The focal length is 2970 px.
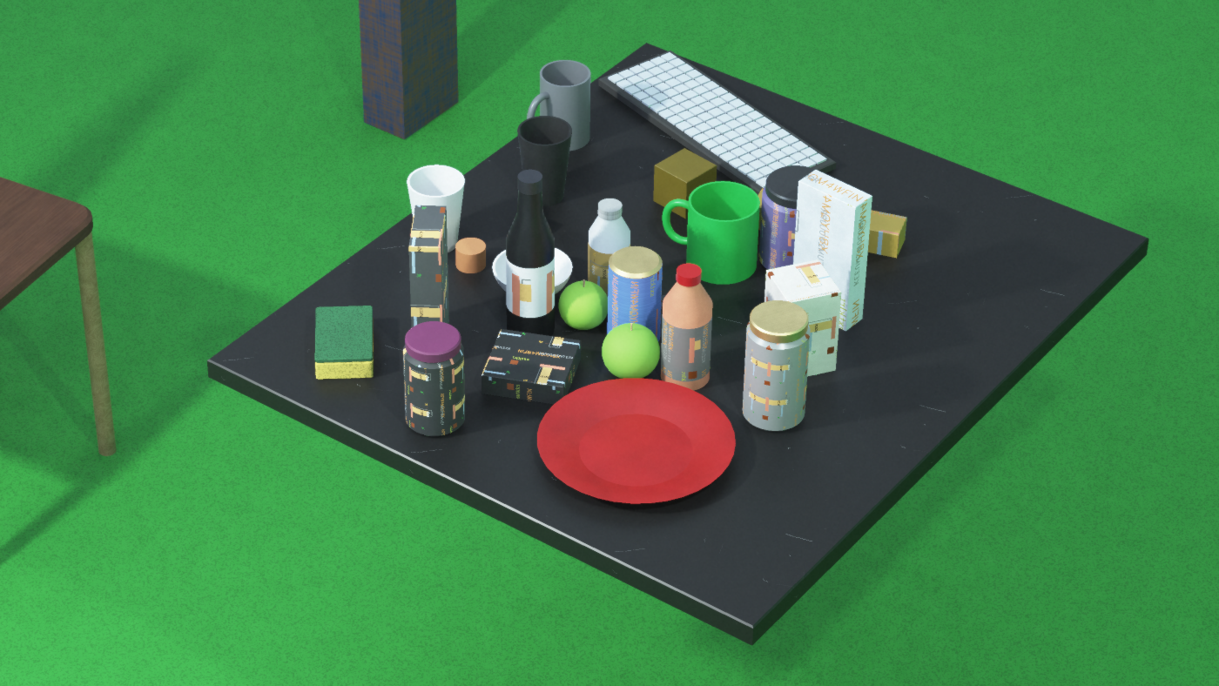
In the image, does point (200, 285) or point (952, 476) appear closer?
point (952, 476)

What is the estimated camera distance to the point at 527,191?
3582 mm

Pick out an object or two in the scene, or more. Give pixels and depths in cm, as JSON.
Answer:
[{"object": "bottle", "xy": [530, 262], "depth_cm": 362.7}, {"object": "plate", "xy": [636, 440], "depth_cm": 354.6}]

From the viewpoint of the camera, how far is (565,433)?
354.4 cm

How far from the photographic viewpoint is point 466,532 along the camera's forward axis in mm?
4613

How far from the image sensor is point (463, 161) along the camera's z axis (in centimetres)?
543.6

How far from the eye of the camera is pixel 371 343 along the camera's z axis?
3645mm

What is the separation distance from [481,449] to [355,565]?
1.062 meters

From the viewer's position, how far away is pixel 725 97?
4.129 meters

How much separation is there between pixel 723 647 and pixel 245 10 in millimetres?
2017

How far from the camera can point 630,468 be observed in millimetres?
3504

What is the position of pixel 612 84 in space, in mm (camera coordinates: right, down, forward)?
(4, -363, 4159)

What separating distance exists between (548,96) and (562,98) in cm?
1.9

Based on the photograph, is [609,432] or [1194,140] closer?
[609,432]

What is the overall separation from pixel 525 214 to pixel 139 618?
118.2 cm

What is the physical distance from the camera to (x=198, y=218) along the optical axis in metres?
5.280

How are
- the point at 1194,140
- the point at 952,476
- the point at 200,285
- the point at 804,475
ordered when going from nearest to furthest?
the point at 804,475, the point at 952,476, the point at 200,285, the point at 1194,140

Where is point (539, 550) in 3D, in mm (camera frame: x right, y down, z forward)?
(-108, 321, 4581)
